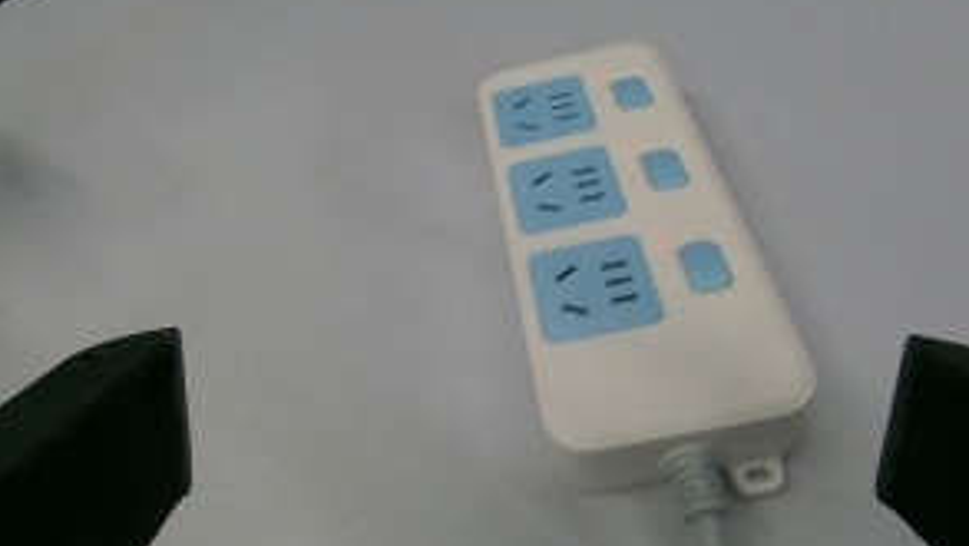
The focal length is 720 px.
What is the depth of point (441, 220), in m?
0.279
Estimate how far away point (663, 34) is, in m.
0.319
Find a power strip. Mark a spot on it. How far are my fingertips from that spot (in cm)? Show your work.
Where the fingertips would meet: at (515, 339), depth ~ 11.2 cm
Power strip: at (666, 352), depth ~ 19.2 cm
Forward = object depth - fingertip depth = 19.2 - 11.2 = 8.0 cm
Right of the fingertips ~ 4.7 cm
Down from the fingertips ~ 0.8 cm
Straight-line distance = sqrt(forward**2 + right**2 + down**2) = sqrt(8.0**2 + 4.7**2 + 0.8**2) = 9.3 cm
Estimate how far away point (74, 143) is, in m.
0.370
